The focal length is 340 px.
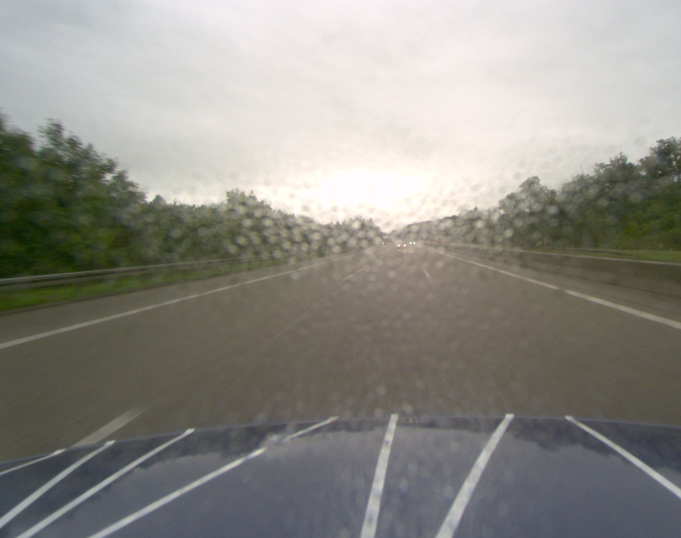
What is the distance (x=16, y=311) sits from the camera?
10128mm

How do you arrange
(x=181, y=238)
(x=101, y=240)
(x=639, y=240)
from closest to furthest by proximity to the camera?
(x=101, y=240), (x=181, y=238), (x=639, y=240)

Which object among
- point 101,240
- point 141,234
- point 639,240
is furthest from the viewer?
point 639,240

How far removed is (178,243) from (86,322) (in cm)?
1567

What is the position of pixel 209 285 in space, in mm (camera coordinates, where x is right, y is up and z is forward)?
(-5219, -632, 15314)

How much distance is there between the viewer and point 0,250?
15685mm

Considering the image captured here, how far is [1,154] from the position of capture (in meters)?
15.6

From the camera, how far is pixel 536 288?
10117 mm

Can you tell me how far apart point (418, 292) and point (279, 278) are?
860cm

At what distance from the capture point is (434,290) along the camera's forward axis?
429 inches

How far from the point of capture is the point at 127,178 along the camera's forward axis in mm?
24845

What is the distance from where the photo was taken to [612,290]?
9.15 meters

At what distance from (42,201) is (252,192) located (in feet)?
68.6

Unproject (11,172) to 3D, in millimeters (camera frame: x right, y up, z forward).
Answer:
(-12697, 3896, 15535)

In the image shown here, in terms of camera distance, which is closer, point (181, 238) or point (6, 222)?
point (6, 222)

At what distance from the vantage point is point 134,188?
83.0ft

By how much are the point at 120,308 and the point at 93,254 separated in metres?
9.28

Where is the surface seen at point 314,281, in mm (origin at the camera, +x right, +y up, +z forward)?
(-966, -494, 15525)

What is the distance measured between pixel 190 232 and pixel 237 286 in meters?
13.1

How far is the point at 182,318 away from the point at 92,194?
1408 centimetres

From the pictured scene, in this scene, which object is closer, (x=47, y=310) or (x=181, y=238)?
(x=47, y=310)

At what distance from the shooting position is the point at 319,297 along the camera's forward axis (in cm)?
1076
